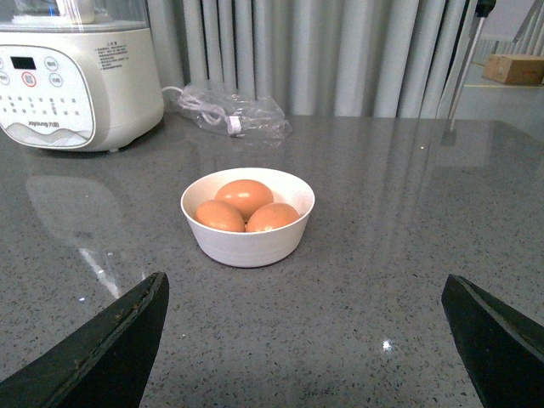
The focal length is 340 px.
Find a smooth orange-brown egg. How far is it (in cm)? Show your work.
Location: (216, 214)
Edge pixels: (197, 209), (243, 221)
Span in the image = √((243 − 197)² + (221 − 209)²) = 48 px
Actual span ≈ 4.3 cm
Distance = focal length × actual span / span in the image = 340 × 4.3 / 48 = 30.5 cm
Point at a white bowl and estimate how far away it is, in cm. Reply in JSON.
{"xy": [242, 250], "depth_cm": 27.0}
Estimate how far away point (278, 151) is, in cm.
53.7
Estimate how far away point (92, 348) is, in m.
0.068
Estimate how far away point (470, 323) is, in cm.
8.7
